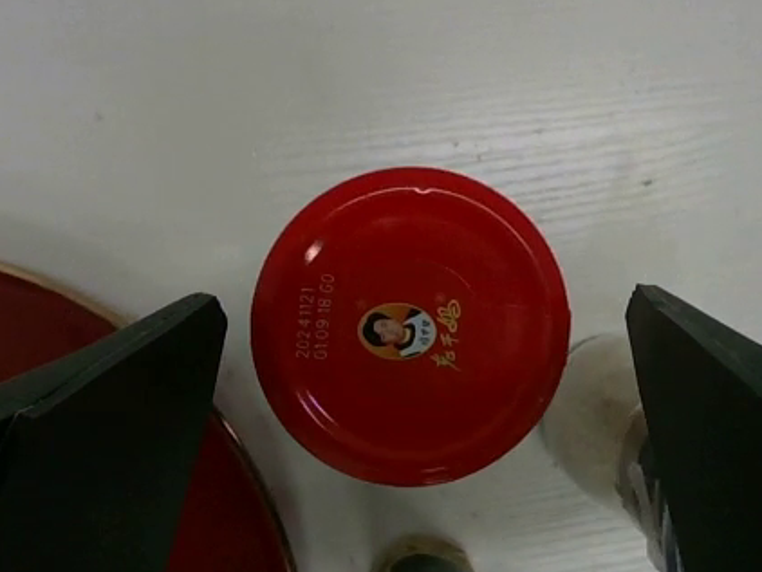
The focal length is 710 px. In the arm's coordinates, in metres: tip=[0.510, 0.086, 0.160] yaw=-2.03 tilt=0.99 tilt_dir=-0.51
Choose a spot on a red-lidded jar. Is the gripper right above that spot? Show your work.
Red-lidded jar: at (410, 307)
Going straight down, the gripper lands at: (423, 307)
Offset right in the image ≈ -0.002 m
Offset up in the image ≈ 0.000 m
Image right, in the arm's axes = (cos(yaw), sin(yaw)) = (cos(-2.03), sin(-2.03)) = (-0.443, -0.896)
Image up, in the arm's axes = (-sin(yaw), cos(yaw)) = (0.896, -0.443)
Move = offset right · image right + offset up · image up = -0.002 · (-0.443, -0.896) + 0.000 · (0.896, -0.443) = (0.001, 0.002) m
New position = tip + move = (0.510, 0.086) + (0.001, 0.002) = (0.511, 0.088) m
Distance to move = √(0.001² + 0.002²) = 0.002 m
Lined up (within 0.02 m)? 0.002 < 0.02, so yes
